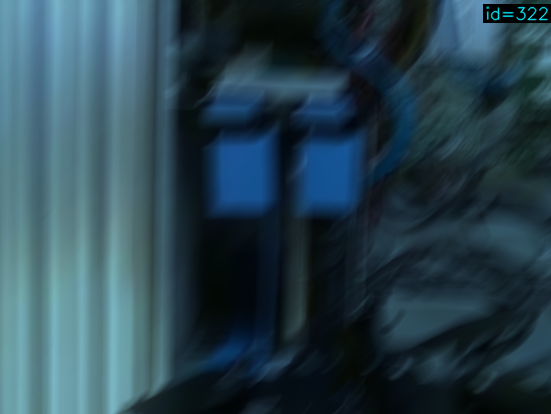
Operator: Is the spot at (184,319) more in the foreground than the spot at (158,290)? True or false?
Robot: false
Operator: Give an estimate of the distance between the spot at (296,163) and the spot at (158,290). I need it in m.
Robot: 0.066 m
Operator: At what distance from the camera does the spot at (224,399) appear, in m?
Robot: 0.096 m
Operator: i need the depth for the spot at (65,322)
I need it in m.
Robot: 0.327 m
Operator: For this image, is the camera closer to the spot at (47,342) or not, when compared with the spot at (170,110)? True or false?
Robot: false
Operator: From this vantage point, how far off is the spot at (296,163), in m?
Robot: 0.181 m
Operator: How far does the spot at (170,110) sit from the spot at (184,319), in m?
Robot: 0.102 m
